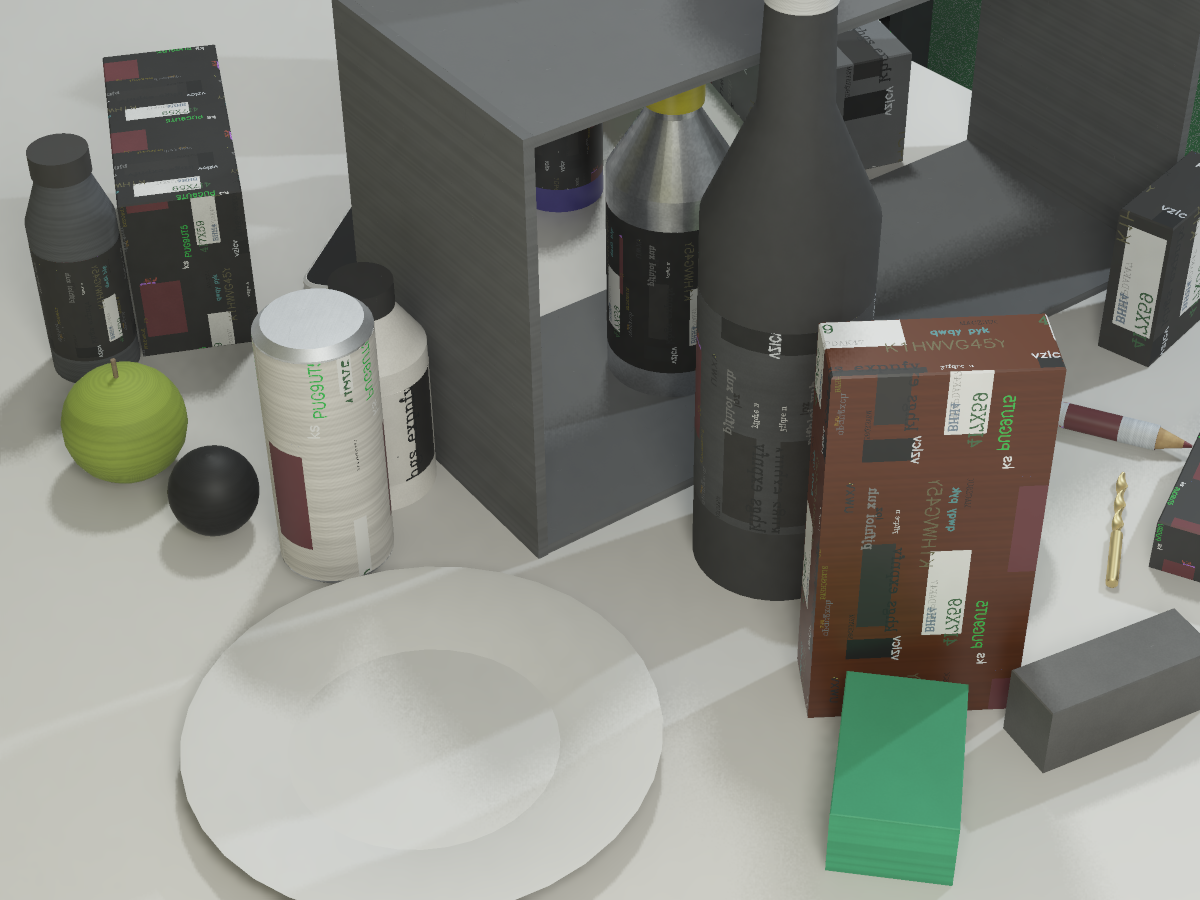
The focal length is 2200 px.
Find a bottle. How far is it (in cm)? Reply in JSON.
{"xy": [77, 259], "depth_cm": 108.9}
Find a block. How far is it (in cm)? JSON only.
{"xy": [1105, 690], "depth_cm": 90.9}
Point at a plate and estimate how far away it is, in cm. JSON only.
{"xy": [421, 739], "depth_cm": 93.5}
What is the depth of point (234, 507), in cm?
102.1
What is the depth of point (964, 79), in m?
2.864
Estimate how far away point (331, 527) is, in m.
0.991
